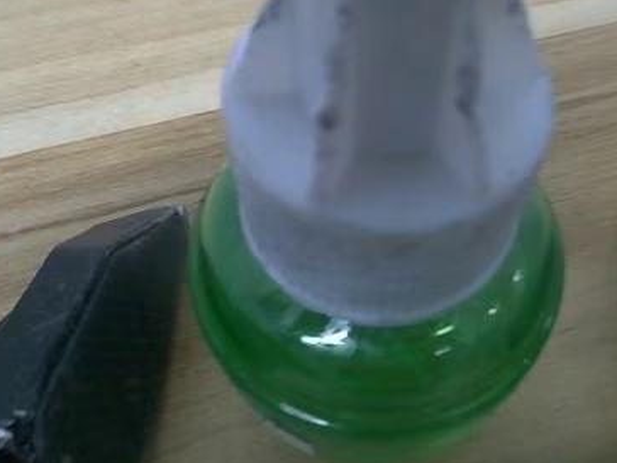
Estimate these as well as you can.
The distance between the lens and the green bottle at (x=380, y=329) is 0.07 m.
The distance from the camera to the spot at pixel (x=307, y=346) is 0.07 m.
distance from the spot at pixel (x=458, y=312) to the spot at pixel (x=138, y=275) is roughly 0.04 m
